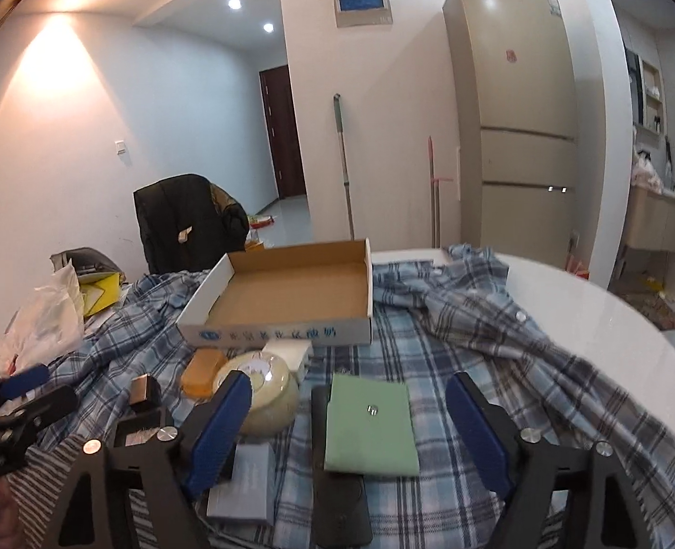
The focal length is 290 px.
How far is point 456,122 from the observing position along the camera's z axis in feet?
4.671

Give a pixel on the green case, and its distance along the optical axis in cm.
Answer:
(370,422), 20.4 cm

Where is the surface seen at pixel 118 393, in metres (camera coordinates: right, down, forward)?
(-0.281, 0.144, 0.271)

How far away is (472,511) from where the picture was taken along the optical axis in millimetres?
134

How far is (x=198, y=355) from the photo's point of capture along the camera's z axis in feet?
0.977

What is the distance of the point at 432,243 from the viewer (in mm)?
1575

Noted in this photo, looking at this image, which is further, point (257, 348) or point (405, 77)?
point (405, 77)

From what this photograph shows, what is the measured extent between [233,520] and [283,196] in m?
4.662

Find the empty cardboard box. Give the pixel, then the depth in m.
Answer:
[289,297], 0.409 m

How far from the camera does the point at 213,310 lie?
0.404 metres

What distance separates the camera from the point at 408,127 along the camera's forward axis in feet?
4.901

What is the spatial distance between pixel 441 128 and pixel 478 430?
173.7 cm

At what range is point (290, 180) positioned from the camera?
4.373 metres

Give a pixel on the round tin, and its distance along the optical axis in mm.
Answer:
(264,395), 206 mm

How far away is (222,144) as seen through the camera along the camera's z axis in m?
2.900

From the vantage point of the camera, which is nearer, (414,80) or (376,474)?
(376,474)

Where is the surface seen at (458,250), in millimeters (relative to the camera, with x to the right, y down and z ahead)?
(205, -43, 465)

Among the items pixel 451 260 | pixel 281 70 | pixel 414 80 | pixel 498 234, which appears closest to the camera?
pixel 451 260

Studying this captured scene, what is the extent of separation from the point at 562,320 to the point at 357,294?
0.926 ft

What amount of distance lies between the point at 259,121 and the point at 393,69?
9.930 feet
